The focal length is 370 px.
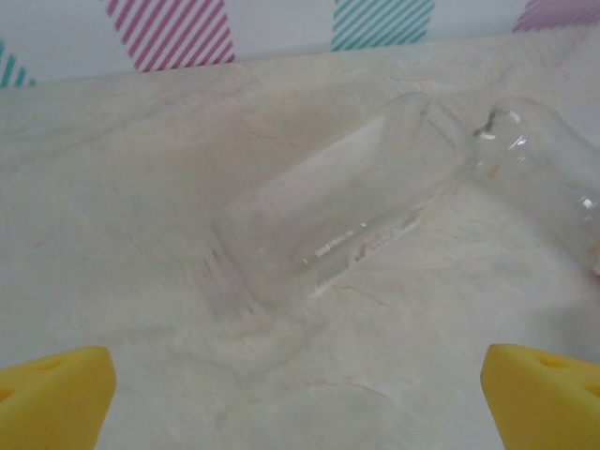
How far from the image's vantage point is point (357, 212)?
0.583ft

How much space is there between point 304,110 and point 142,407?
0.243 m

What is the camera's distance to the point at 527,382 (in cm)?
7.7

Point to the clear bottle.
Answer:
(347,212)

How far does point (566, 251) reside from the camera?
25.2 centimetres

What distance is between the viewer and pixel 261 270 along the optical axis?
0.556 feet

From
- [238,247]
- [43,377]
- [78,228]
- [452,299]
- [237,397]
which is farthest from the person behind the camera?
[78,228]

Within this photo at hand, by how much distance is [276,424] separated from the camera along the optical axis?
0.213 m

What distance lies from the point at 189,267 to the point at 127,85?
0.591 ft

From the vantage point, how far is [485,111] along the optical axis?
0.991 feet

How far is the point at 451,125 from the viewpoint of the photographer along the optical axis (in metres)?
0.198

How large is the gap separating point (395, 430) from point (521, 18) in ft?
1.200

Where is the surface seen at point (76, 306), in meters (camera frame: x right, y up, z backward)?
(-0.145, -0.053, -0.242)

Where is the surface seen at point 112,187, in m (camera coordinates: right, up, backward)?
(-0.138, 0.029, -0.277)

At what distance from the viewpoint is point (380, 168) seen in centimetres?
18.7

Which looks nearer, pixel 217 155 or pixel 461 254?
pixel 461 254

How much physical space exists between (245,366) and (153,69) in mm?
263

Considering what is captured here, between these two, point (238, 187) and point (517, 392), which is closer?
point (517, 392)
